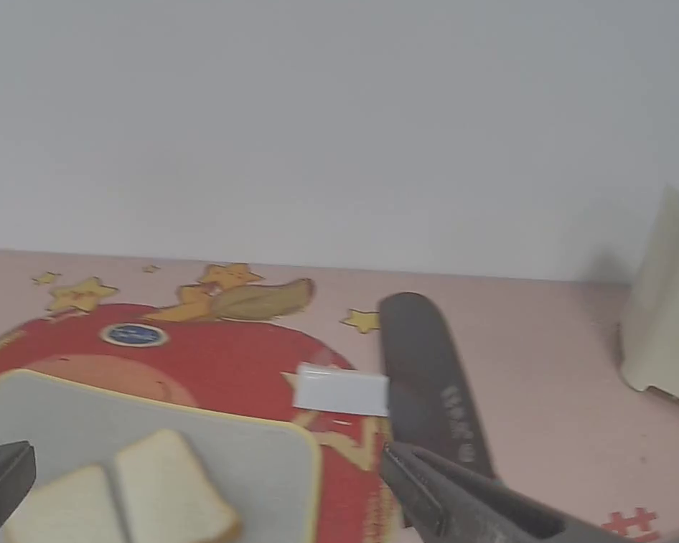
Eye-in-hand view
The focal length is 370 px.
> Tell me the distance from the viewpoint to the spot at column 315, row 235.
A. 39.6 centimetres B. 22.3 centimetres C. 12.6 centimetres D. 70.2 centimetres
A
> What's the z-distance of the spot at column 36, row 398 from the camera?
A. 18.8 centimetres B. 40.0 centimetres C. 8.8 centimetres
A
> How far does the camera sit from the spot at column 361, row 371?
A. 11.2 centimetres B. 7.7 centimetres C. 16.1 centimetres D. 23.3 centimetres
D
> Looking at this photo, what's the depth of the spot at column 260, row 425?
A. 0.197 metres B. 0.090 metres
A
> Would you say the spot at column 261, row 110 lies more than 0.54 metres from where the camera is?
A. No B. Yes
A
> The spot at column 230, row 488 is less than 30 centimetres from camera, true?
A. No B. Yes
B
